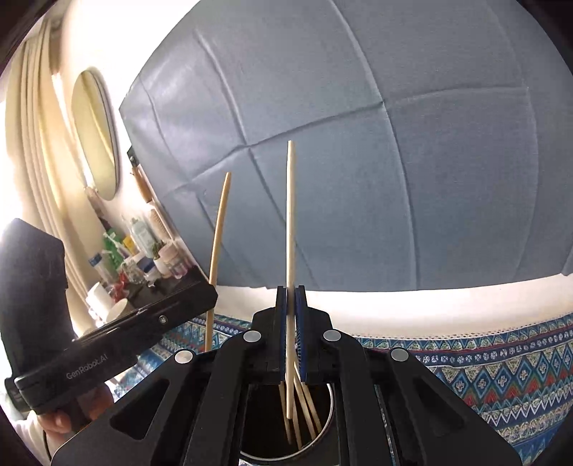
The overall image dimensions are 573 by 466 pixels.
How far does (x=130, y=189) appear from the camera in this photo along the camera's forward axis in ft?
1.917

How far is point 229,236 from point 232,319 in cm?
19.3

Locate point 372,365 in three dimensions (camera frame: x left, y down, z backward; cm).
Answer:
(-3.2, 4.6, -6.6)

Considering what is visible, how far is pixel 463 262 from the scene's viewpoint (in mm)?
258

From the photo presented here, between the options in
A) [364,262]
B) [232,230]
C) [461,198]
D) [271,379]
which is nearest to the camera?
[271,379]

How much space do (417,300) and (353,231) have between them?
177 mm

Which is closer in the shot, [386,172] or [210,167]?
[386,172]

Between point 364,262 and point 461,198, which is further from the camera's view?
point 364,262

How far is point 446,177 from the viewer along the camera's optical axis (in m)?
0.212

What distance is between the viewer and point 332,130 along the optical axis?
0.250m

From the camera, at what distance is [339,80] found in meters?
0.208

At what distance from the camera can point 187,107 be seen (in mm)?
325

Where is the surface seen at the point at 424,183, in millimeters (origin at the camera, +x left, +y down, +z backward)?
(-174, -69, -232)

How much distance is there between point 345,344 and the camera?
7.3cm

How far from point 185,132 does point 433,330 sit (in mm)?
561

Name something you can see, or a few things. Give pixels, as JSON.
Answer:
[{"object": "oval mirror", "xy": [95, 133]}]

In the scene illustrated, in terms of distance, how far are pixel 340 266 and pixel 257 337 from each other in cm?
32.1

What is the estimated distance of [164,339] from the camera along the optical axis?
1.605 ft
